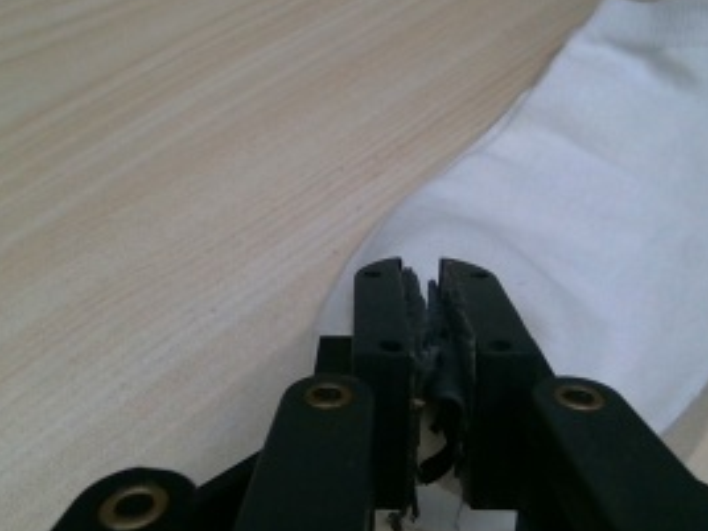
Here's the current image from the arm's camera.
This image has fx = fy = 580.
**What's the depth of point column 350, row 202 in this frame in cm? Round it.**
16cm

**Roughly how far is point column 474, row 463 from point column 350, row 202 in the actual scene in cm? Round it.**
10cm

**what depth is point column 474, row 463 at
In cm, please. Round it.**
8cm

**From the camera, how far is point column 603, row 91 in cm? Round it.**
17cm

**Point column 603, row 91 and point column 283, row 268: distance in cm? Round it.**
11cm

**Check if point column 619, row 212 is closer to camera than point column 254, row 109. Return a boolean.**
true

